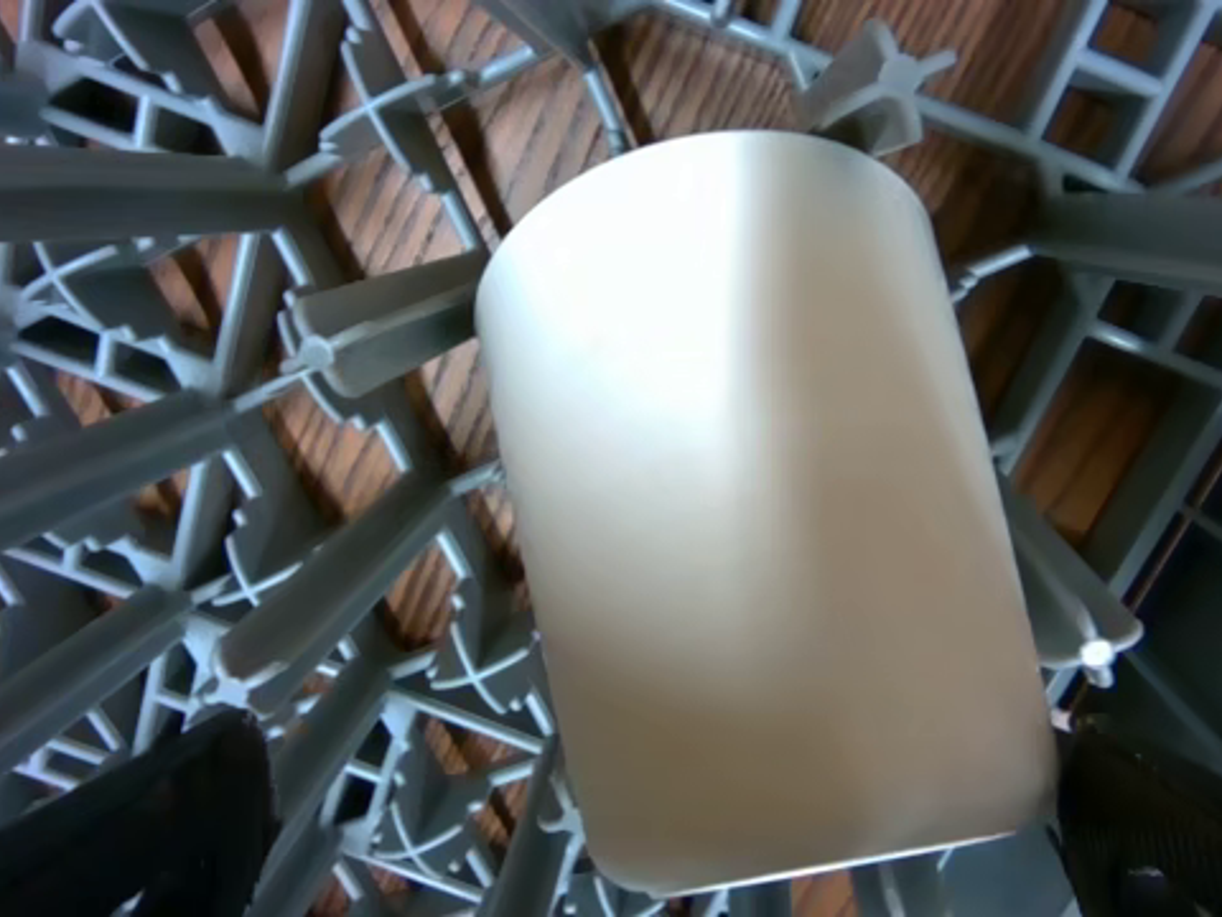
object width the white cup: 6 centimetres
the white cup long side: 8 centimetres
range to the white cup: 9 centimetres
